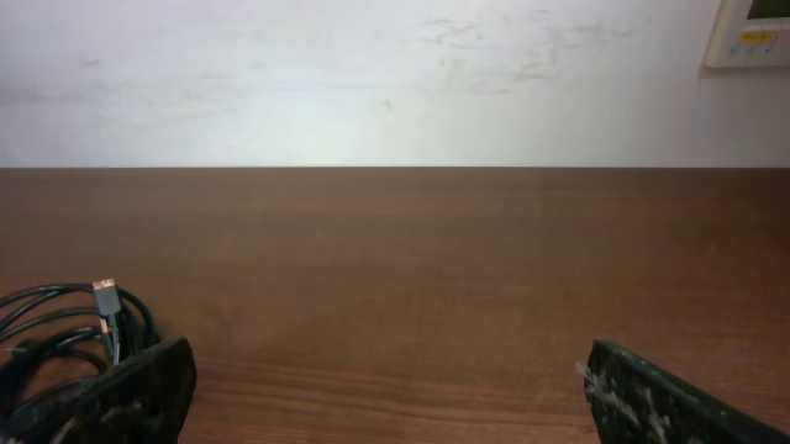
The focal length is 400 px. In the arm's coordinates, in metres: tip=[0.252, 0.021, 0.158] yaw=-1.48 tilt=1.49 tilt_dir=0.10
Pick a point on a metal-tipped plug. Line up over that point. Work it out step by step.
Metal-tipped plug: at (105, 294)
Spot straight below the gripper: below the image
Error right in the image ≈ -0.213 m
Error up in the image ≈ 0.155 m
Image right, in the arm's axes = (cos(yaw), sin(yaw)) = (cos(-1.48), sin(-1.48)) = (0.091, -0.996)
Image up, in the arm's axes = (-sin(yaw), cos(yaw)) = (0.996, 0.091)
Move = error right × image right + error up × image up = -0.213 × (0.091, -0.996) + 0.155 × (0.996, 0.091) = (0.135, 0.226) m
Target = tip + move = (0.252, 0.021) + (0.135, 0.226) = (0.387, 0.247) m
Distance to move = √(0.135² + 0.226²) = 0.263 m
Lined up before the move (within 0.02 m)? 0.263 ≥ 0.02, so no
